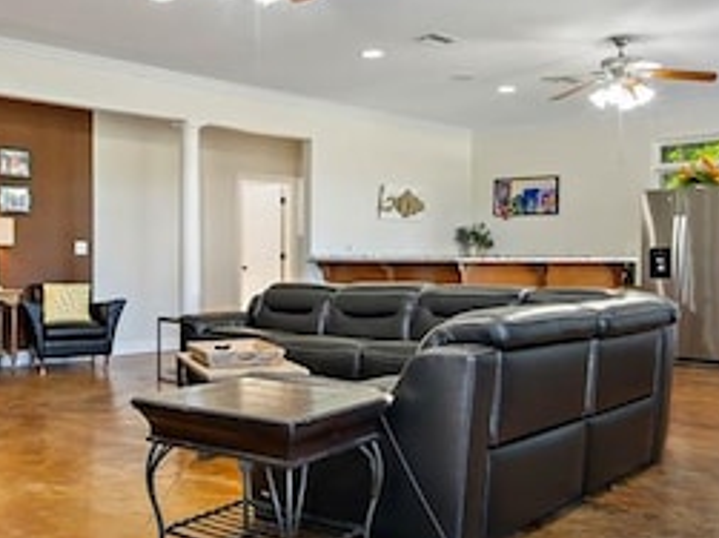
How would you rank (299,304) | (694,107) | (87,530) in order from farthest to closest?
1. (694,107)
2. (299,304)
3. (87,530)

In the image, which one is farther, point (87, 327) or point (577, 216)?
point (577, 216)

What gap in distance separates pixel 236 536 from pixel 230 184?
6.92 m

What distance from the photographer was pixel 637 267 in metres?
9.12

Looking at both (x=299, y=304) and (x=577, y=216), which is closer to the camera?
(x=299, y=304)

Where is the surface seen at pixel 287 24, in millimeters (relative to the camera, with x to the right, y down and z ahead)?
(-539, -1792, 6204)

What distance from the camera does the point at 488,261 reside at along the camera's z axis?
9.13 meters

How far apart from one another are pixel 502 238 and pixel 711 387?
4408mm

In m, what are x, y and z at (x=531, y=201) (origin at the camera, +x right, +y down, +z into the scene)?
(2.14, -0.86, 10.97)

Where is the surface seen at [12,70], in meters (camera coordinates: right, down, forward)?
(-2.77, -1.59, 6.63)

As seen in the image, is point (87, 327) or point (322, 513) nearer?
point (322, 513)

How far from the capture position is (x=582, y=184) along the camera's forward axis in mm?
10478

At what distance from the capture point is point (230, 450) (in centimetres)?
270

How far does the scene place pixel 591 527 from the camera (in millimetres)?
3469

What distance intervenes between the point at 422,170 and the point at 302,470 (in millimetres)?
8447

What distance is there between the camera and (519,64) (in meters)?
7.59

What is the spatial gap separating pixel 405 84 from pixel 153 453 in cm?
614

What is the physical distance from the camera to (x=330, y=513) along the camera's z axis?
3.25 metres

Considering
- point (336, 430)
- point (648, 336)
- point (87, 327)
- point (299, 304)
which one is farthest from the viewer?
point (87, 327)

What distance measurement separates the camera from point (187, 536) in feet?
10.1

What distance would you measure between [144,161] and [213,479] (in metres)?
5.64

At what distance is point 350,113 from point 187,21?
12.7 ft

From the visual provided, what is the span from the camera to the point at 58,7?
18.5 ft
